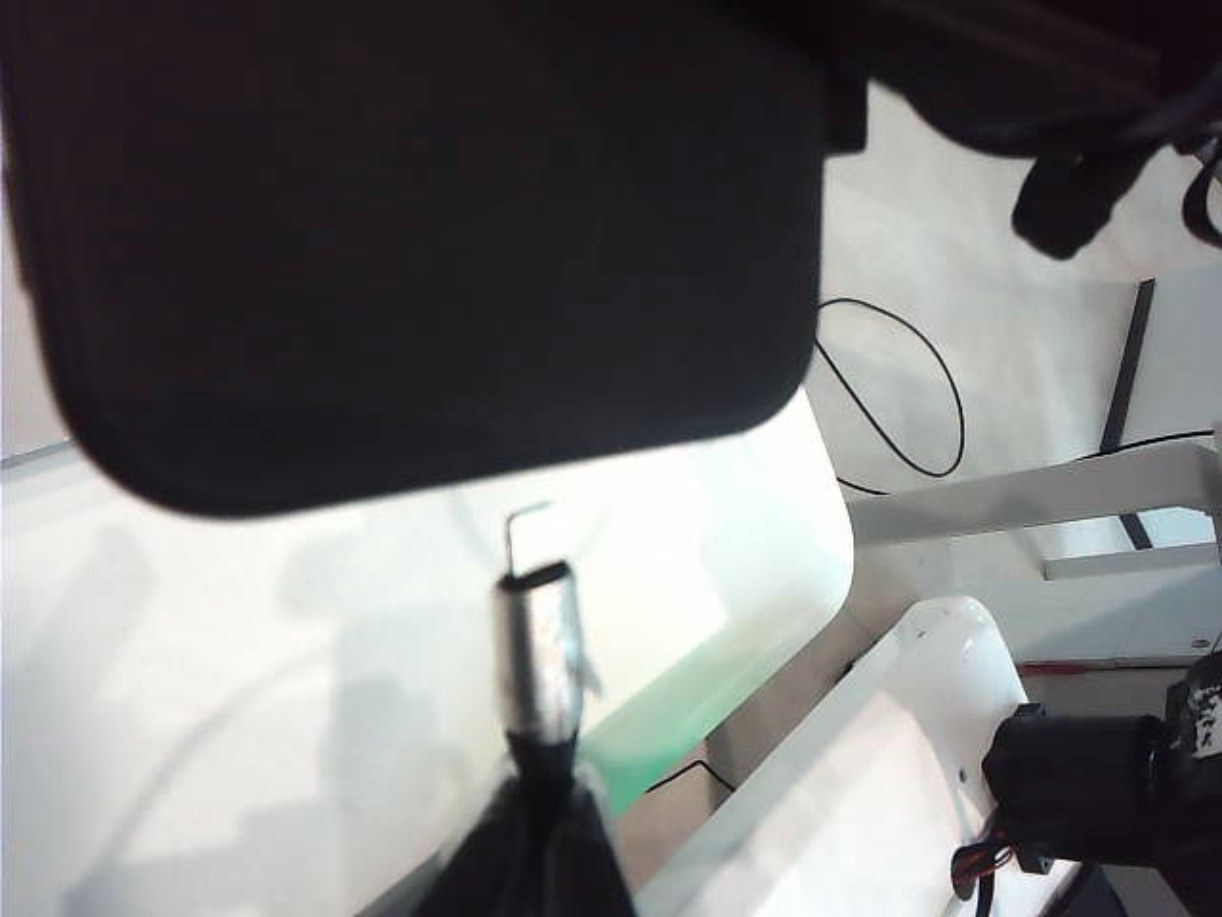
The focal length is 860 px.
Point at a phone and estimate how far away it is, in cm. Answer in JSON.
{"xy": [413, 230], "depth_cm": 7.6}
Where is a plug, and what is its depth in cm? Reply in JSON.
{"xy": [535, 610], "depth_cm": 9.6}
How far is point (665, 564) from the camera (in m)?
0.38
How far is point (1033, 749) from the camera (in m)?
0.37
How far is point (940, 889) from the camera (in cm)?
34.2
